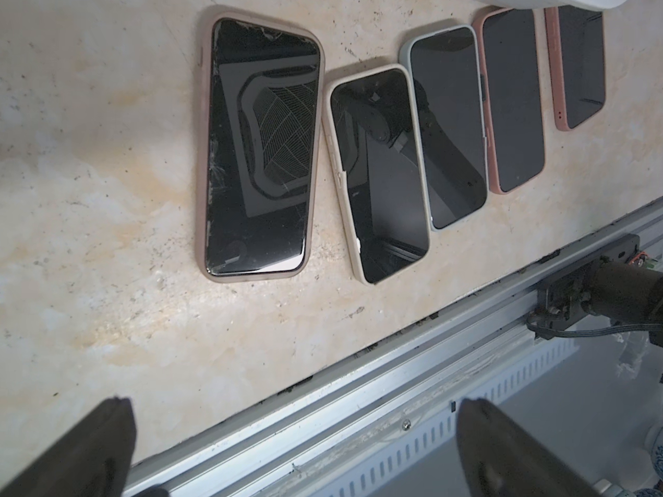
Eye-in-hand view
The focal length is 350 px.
Right now, the phone at (260, 58) is 18 cm from the gripper tips.
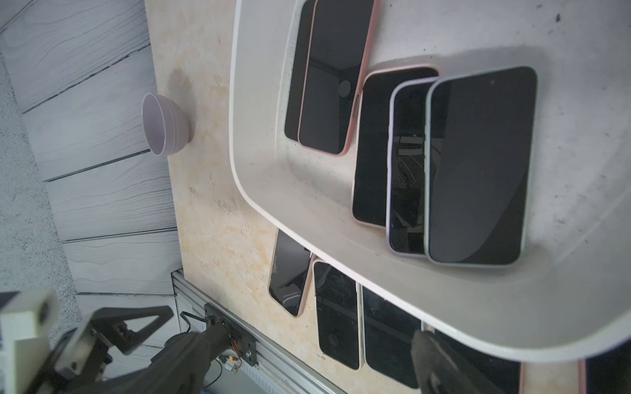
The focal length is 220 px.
Right now, the white storage box at (546, 309) is 18 cm from the gripper tips.
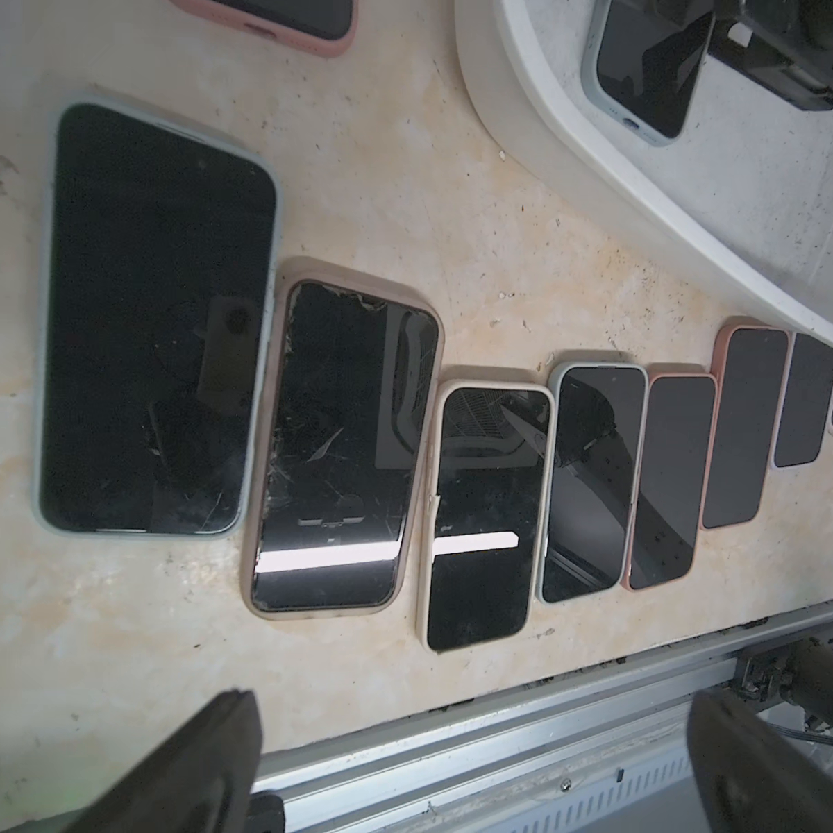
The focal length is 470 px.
Right now, the pink-cased phone at (270, 30) is 23 cm from the gripper tips.
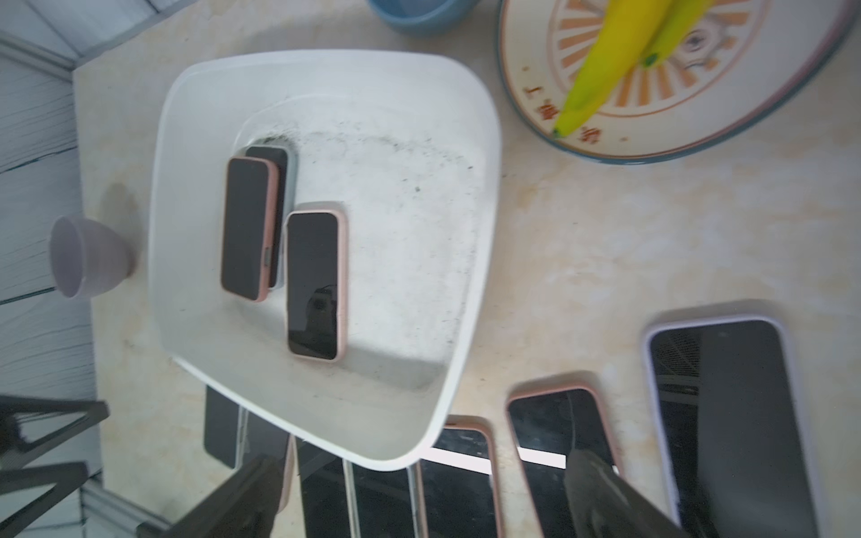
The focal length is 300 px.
Right now, the top phone at (252, 174) is 35 cm from the gripper tips.
